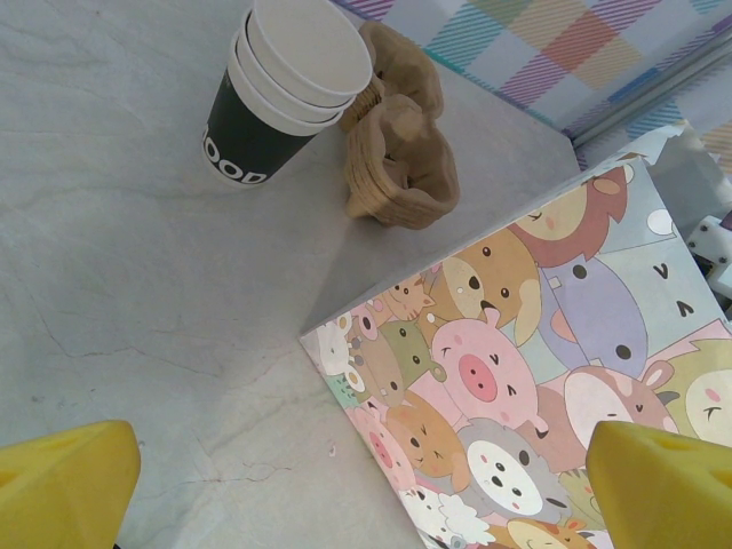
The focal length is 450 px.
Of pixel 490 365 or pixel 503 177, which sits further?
pixel 503 177

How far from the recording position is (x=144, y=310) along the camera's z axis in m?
0.303

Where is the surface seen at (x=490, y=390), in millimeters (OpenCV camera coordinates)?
(67, 59, 230)

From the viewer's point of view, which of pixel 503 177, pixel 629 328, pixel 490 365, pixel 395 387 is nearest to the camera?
pixel 629 328

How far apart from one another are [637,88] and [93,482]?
1.020 metres

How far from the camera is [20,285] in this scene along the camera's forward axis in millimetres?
267

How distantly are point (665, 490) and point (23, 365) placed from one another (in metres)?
0.302

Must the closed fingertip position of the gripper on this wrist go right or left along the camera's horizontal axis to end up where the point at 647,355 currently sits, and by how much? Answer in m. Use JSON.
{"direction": "right", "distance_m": 0.107}

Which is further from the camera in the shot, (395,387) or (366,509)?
(366,509)

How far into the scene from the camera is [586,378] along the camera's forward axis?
18.7cm

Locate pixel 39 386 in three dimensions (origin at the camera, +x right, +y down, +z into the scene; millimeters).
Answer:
(-183, 63, 254)

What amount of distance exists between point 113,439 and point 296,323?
0.284m

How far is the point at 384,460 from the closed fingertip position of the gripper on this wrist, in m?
0.268

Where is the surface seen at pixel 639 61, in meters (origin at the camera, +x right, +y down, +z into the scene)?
(0.492, -0.377, 0.780)

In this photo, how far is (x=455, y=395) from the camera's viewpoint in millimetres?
251

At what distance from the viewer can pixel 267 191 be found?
1.314 ft

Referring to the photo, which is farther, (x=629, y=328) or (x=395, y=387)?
(x=395, y=387)

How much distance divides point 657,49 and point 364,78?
72.9cm

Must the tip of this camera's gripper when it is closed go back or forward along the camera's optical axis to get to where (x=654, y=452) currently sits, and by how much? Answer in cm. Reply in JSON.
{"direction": "back", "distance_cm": 1.9}

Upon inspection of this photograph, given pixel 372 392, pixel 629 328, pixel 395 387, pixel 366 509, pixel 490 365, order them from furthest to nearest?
pixel 366 509, pixel 372 392, pixel 395 387, pixel 490 365, pixel 629 328

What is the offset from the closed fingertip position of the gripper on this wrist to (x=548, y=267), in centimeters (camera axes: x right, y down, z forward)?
(7.7, -3.9, 9.2)

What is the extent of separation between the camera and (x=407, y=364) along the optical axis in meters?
0.273

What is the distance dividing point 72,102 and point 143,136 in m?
0.051

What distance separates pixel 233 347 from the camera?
33.0 centimetres

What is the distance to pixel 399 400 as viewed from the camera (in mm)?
292

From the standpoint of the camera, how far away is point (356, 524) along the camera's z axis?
1.091 ft

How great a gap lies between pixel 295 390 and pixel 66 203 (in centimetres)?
20.7
